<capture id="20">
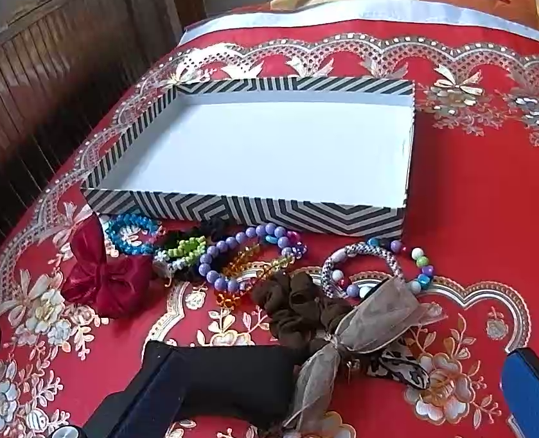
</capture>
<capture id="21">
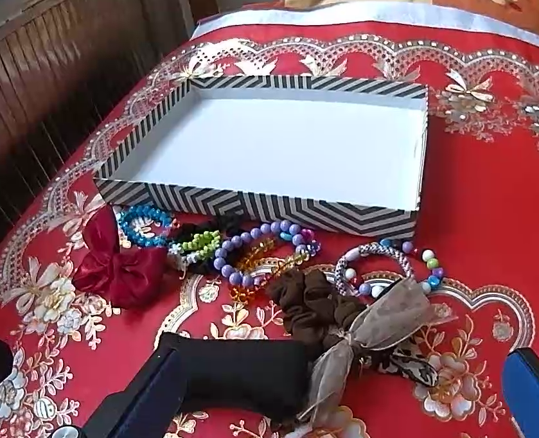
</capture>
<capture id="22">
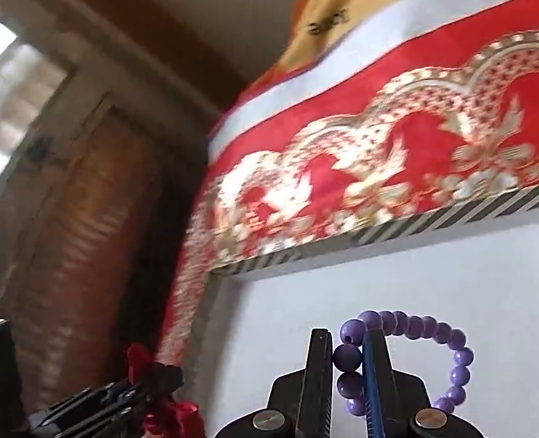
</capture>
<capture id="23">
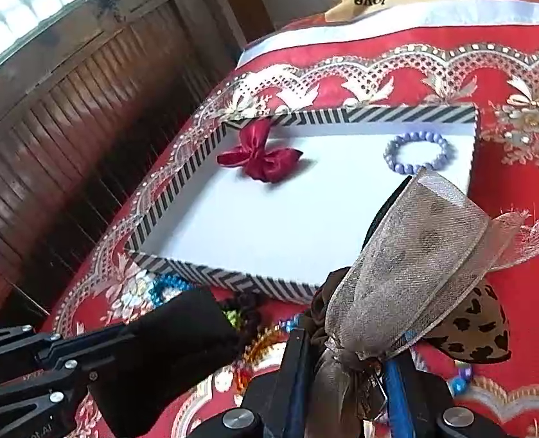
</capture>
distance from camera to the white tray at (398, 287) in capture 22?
26.7 centimetres.
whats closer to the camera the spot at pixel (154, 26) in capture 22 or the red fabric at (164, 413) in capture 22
The red fabric at (164, 413) in capture 22.
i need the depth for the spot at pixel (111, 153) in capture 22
65.7 centimetres.
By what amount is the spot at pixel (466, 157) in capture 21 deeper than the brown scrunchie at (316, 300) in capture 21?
11.0 centimetres.
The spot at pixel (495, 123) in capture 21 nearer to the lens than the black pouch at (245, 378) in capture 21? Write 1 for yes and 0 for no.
0
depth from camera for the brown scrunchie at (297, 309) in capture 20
26.2 centimetres.
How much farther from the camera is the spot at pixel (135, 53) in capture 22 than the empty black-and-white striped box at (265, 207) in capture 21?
37.2 centimetres.
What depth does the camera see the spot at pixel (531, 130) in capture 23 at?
33.6 centimetres.
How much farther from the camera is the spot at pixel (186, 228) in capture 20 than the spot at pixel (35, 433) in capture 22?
18.5 centimetres.
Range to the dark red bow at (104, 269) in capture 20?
32.3 centimetres.
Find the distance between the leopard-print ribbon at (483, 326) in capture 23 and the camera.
9.8 centimetres.
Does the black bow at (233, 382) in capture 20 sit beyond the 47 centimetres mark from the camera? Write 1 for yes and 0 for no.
0
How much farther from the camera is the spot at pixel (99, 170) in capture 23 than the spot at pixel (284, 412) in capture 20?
46.8 centimetres.
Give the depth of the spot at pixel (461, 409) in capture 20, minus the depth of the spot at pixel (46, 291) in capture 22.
-32.2 centimetres.
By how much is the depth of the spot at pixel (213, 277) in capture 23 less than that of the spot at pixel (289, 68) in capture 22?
11.3 centimetres.
